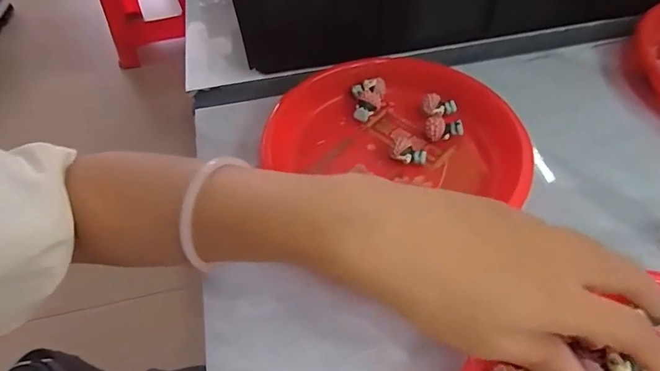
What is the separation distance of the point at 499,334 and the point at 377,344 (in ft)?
0.35

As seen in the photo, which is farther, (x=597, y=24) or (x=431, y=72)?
(x=597, y=24)

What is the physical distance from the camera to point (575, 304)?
0.587 feet

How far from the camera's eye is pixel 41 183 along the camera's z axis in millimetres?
227

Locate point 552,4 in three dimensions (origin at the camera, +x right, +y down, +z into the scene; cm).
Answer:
(21.7, -17.7, 42.4)

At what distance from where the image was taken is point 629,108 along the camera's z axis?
0.40m

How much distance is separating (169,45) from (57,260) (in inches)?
67.94

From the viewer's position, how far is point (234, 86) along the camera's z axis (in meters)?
0.42

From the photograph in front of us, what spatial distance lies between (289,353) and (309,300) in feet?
0.12

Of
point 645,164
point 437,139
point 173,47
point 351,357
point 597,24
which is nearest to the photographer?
point 351,357

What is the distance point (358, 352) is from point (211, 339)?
9.2 cm

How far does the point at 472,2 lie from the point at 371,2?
9.9 cm

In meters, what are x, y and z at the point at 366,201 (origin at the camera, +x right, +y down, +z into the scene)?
(0.016, 0.007, 0.186)

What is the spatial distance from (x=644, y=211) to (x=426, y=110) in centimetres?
17.7

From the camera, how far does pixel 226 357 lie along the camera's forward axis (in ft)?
0.88

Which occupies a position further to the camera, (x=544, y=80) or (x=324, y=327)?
(x=544, y=80)

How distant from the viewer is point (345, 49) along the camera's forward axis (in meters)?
0.41

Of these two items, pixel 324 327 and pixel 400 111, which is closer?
pixel 324 327

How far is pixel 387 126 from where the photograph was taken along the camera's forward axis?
1.237 ft

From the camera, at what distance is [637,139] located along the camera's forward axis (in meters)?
0.39

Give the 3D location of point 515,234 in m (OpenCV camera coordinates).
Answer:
(0.082, 0.022, 0.193)

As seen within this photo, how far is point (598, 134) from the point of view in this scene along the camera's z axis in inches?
16.02

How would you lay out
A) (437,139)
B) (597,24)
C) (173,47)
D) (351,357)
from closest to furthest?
(351,357)
(437,139)
(597,24)
(173,47)
